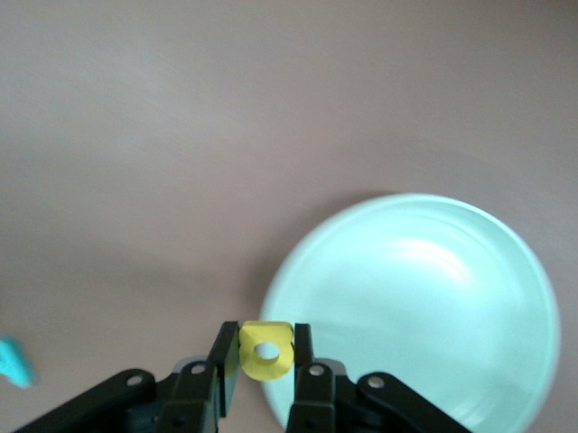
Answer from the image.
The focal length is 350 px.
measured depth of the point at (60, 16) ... 23cm
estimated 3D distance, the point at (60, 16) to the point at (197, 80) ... 10cm
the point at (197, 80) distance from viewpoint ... 23cm
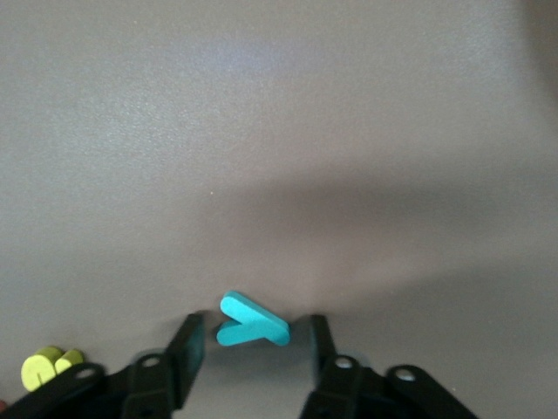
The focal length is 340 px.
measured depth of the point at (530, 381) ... 16cm
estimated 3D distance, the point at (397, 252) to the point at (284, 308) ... 6cm
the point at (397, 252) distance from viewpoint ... 15cm
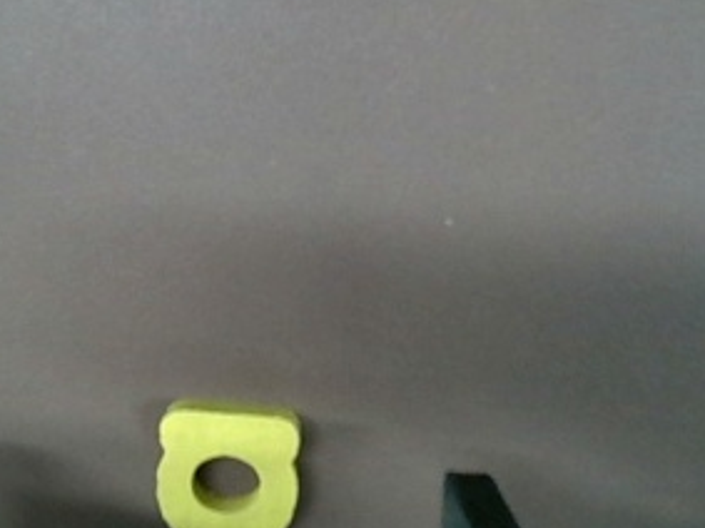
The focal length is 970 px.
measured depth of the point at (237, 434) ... 17cm
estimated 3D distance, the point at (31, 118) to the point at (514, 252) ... 9cm
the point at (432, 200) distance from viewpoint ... 17cm
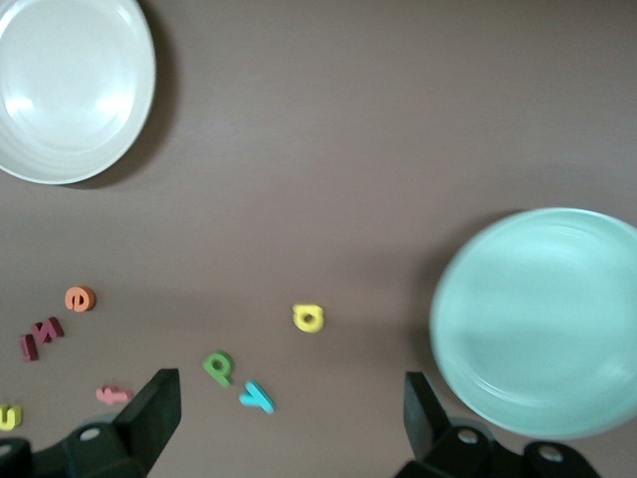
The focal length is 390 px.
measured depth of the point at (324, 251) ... 36cm
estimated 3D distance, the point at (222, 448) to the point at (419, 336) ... 23cm
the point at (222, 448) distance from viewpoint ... 39cm
